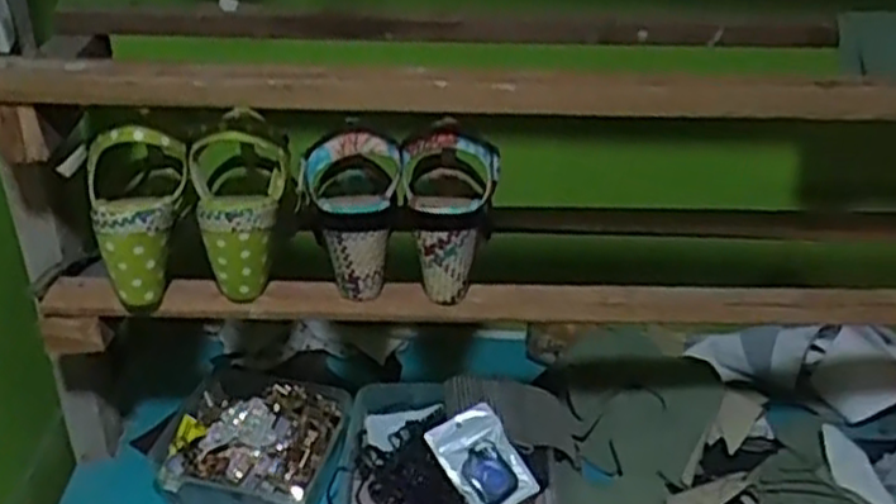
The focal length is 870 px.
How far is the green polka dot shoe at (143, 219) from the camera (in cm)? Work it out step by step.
Edges: (136, 125), (136, 308)
True span across the line of sight ≈ 14.8 cm
Apparent span = 308 - 125 = 183 px
Depth = focal length · true span / apparent span = 870 · 14.8 / 183 = 70.4 cm
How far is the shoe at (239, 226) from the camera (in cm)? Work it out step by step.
Edges: (256, 135), (225, 297)
True span across the line of sight ≈ 13.5 cm
Apparent span = √((256 - 225)² + (297 - 135)²) = 165 px
Depth = focal length · true span / apparent span = 870 · 13.5 / 165 = 71.2 cm
